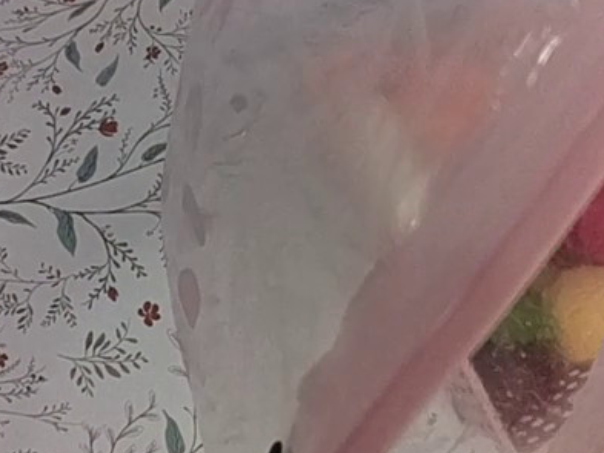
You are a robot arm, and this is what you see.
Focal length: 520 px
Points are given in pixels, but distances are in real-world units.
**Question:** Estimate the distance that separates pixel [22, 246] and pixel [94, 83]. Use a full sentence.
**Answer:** The estimated distance from pixel [94, 83] to pixel [22, 246] is 145 mm.

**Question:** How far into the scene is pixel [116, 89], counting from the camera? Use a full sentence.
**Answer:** The picture puts pixel [116, 89] at a depth of 399 mm.

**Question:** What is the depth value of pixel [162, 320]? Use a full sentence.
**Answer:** Measured from the camera, pixel [162, 320] is 364 mm away.

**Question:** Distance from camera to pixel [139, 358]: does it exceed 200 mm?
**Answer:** Yes

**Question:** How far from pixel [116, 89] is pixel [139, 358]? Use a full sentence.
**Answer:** The real-world distance between pixel [139, 358] and pixel [116, 89] is approximately 213 mm.

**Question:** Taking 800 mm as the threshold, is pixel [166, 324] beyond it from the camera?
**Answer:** No

